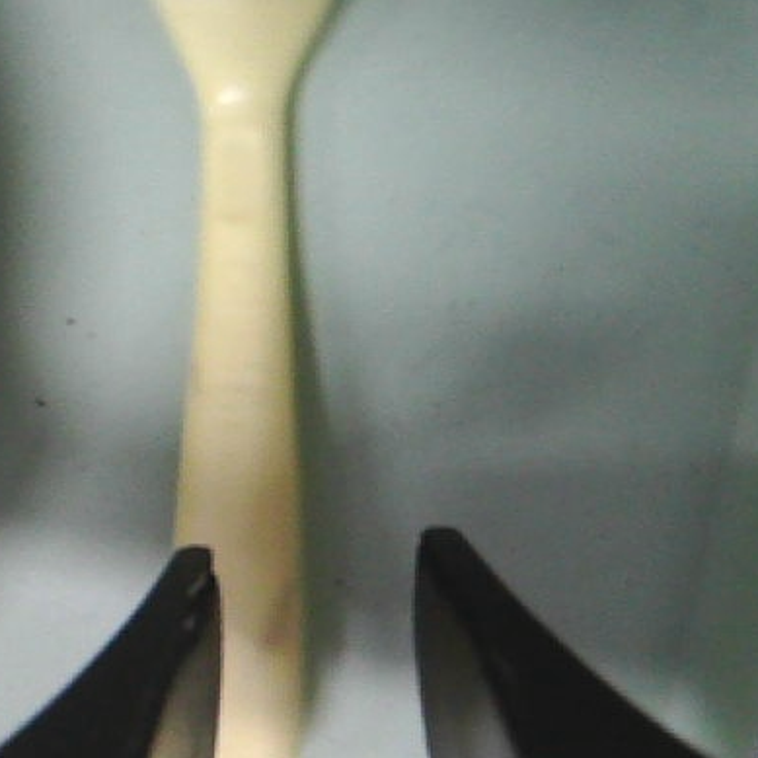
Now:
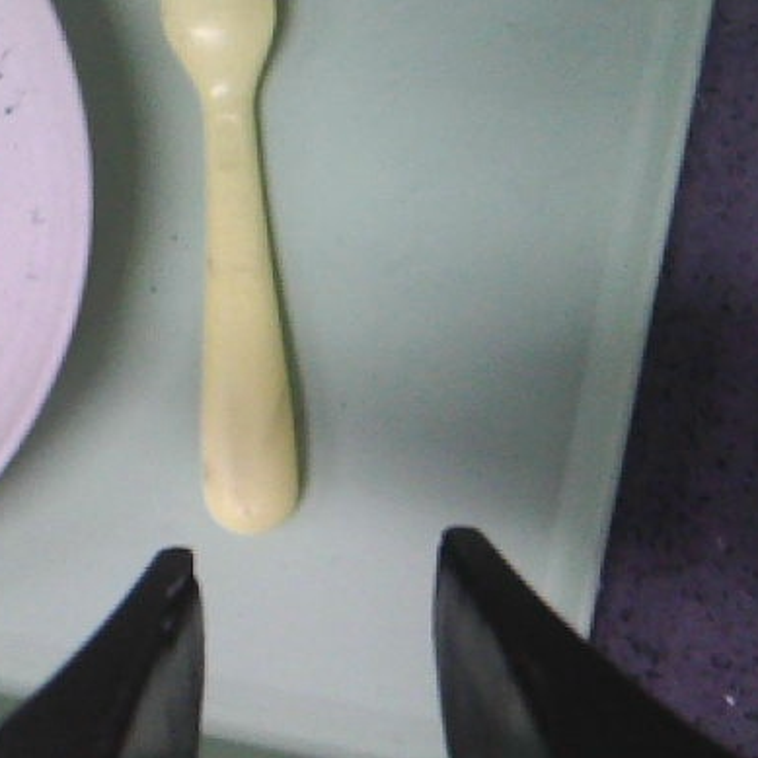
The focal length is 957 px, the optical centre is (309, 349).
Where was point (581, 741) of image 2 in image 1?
on the gripper
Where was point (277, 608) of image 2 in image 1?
out of view
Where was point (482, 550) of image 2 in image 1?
on the gripper
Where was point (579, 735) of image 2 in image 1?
on the gripper
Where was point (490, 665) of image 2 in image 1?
on the gripper
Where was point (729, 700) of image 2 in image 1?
out of view
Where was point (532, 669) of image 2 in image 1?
on the gripper
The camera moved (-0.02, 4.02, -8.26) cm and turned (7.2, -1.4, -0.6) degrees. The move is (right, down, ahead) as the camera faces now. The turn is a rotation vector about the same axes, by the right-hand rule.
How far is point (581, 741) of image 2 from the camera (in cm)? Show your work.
In image 1: it moves with the camera, so can't triangulate
Depth by eye ~ 7.1 cm
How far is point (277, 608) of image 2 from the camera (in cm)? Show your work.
In image 1: out of view, so can't triangulate
Depth by eye ~ 22.4 cm
